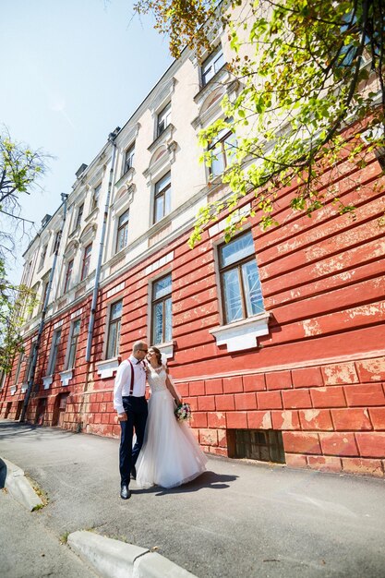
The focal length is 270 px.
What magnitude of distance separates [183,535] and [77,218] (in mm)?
17696

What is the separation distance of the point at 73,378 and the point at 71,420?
1.66 meters

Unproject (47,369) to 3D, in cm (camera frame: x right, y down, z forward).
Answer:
(-744, 414, 1398)

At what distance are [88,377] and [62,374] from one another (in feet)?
8.51

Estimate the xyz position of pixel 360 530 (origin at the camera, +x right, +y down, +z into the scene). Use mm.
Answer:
(1353, 1944, 2193)

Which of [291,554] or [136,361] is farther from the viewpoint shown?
[136,361]

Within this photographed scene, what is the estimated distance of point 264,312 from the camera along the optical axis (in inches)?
213

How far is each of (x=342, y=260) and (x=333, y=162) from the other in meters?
1.73

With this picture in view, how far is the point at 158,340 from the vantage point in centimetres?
809

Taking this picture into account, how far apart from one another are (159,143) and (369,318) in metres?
10.2

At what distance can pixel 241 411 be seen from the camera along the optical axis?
16.9 feet

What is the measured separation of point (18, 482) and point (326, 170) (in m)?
6.93

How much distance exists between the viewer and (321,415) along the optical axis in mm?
4117

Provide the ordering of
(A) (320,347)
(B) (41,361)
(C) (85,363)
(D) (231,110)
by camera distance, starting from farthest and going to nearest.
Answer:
(B) (41,361) → (C) (85,363) → (A) (320,347) → (D) (231,110)

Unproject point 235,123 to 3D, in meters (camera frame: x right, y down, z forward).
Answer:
(0.59, -2.26, 3.71)

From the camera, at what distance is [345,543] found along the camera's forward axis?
2.02 meters

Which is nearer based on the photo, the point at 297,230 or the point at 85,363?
the point at 297,230

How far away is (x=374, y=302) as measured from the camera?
4.04 metres

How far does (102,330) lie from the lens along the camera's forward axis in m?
10.5

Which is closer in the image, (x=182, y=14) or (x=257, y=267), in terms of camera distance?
(x=182, y=14)

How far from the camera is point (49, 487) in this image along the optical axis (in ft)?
12.5

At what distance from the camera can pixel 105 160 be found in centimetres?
1512

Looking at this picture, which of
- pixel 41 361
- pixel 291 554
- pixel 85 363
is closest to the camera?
pixel 291 554
